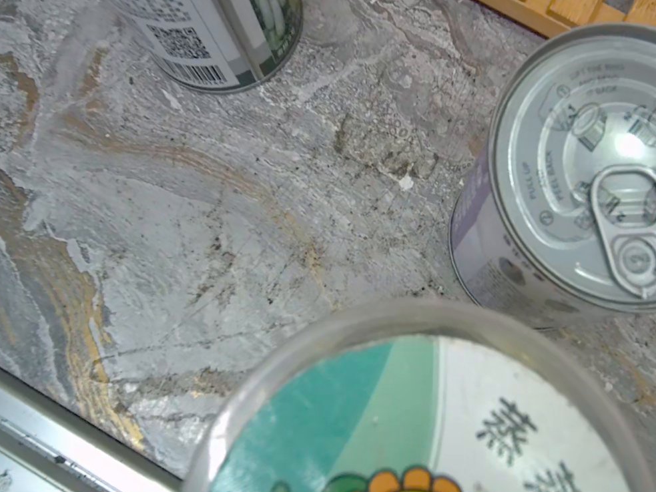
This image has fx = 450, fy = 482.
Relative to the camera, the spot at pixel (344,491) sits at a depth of 75 millimeters.
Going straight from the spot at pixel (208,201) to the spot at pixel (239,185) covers 15 millimeters.
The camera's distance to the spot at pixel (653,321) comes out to 169 millimeters.
